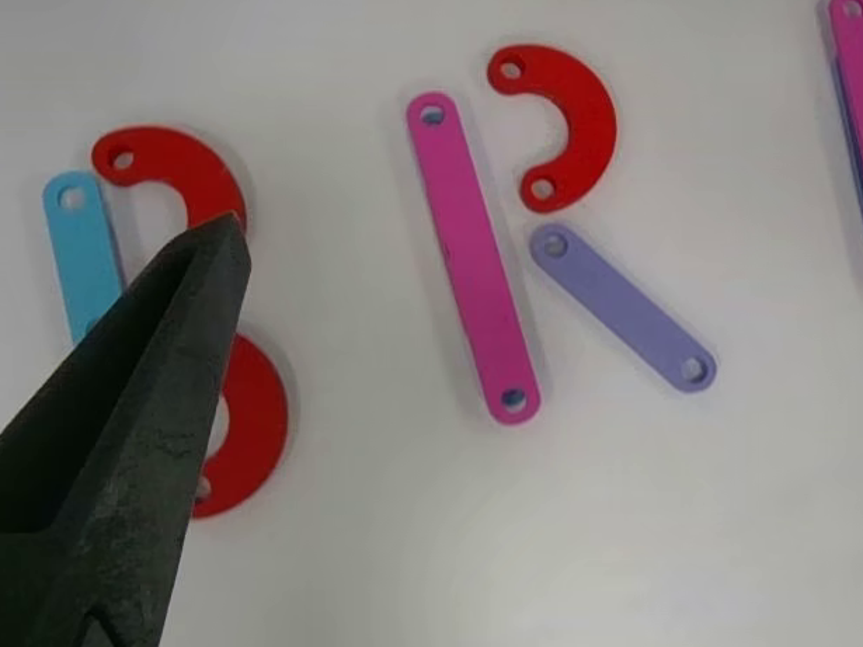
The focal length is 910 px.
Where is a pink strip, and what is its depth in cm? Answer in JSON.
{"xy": [435, 128], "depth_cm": 34.9}
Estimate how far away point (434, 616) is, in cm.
32.5
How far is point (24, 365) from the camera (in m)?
0.33
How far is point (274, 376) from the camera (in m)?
0.33
